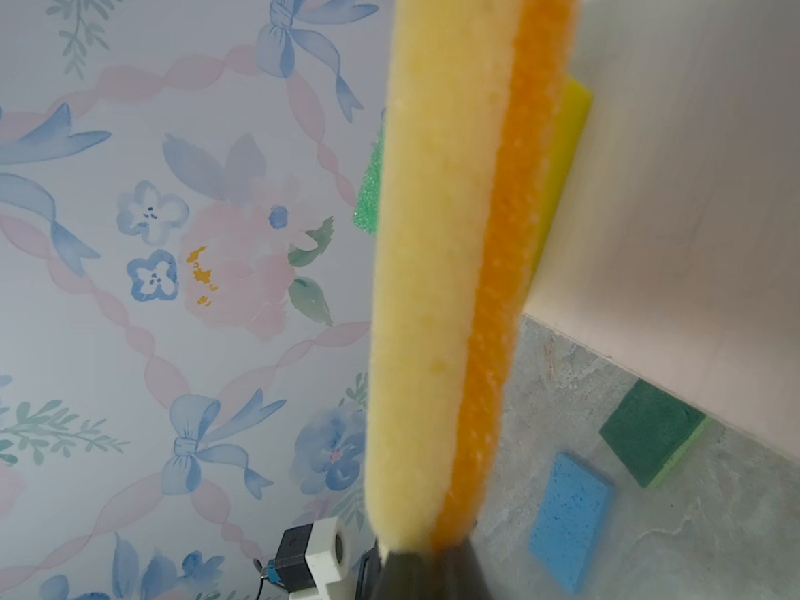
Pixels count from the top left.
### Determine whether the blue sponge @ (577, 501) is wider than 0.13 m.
no

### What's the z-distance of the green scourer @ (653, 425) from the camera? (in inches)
about 18 in

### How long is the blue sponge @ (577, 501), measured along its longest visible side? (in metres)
about 0.12 m

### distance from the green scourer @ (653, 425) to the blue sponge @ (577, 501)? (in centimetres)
about 13 cm

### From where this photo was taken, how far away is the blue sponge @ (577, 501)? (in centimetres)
about 52 cm

